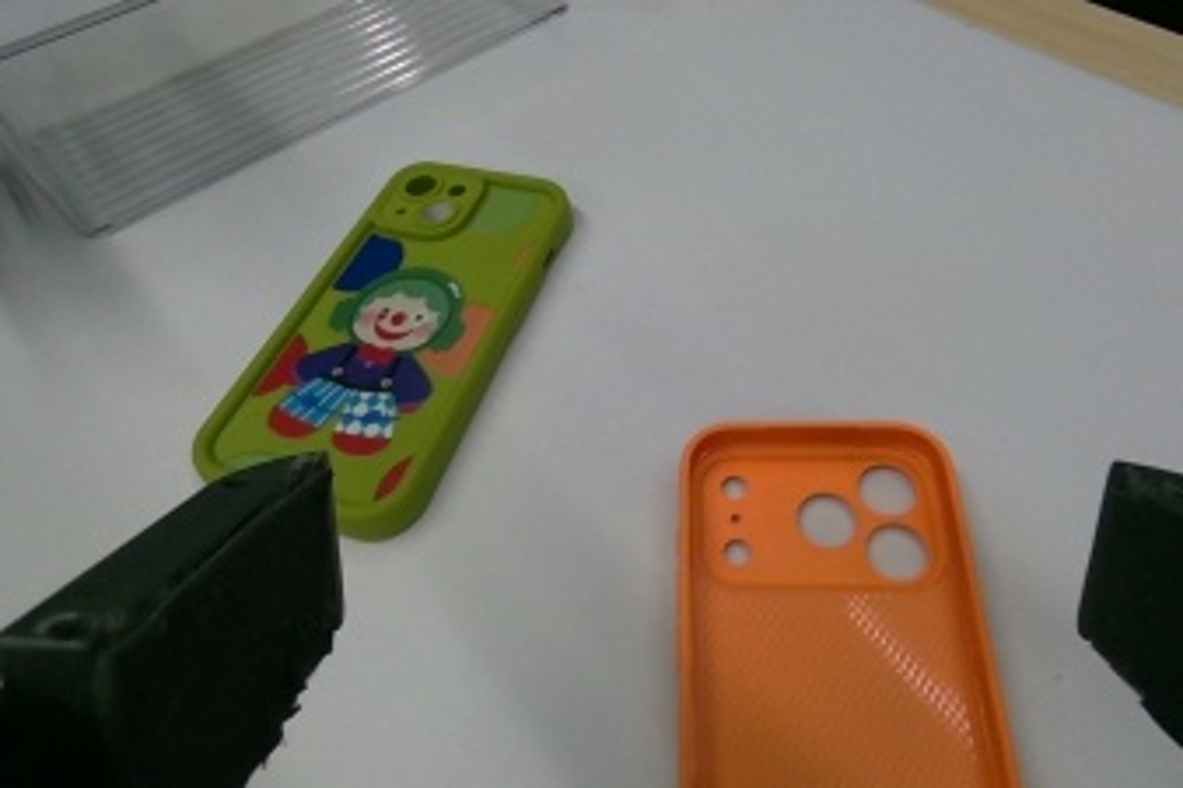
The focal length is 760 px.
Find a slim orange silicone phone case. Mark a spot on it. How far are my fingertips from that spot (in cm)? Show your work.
Where the fingertips would meet: at (693, 464), depth ≈ 11.2 cm
Slim orange silicone phone case: at (841, 705), depth ≈ 18.4 cm
Ahead = object depth − fingertip depth = 18.4 − 11.2 = 7.2 cm
Right of the fingertips ≈ 4.2 cm
Down from the fingertips ≈ 6.3 cm
Straight-line distance = √(ahead² + right² + down²) = √(7.2² + 4.2² + 6.3²) = 10.4 cm
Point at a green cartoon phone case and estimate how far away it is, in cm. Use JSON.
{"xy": [362, 383], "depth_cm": 24.0}
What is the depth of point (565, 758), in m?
0.184
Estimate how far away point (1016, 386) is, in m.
0.235
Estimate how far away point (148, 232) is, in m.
0.309
